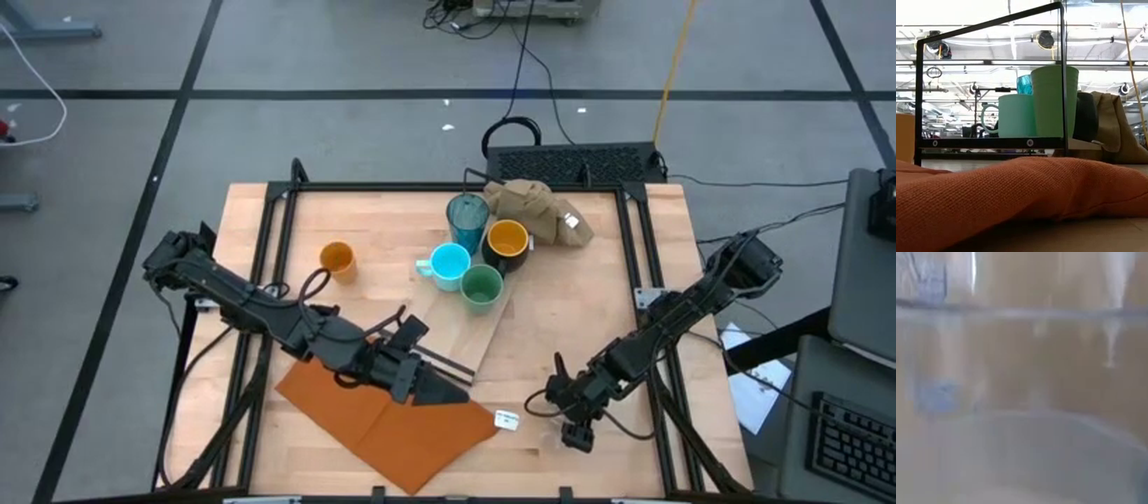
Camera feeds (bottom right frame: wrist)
How far does the spot at pixel (1123,271) lie from the point of view of this shot?
A. 0.051 m B. 0.098 m
Answer: B.
Find the depth of the spot at pixel (995,260).
A. 0.201 m B. 0.109 m
Answer: B.
camera to the spot at pixel (1075,260) distance pls
A. 0.101 m B. 0.072 m
Answer: A.
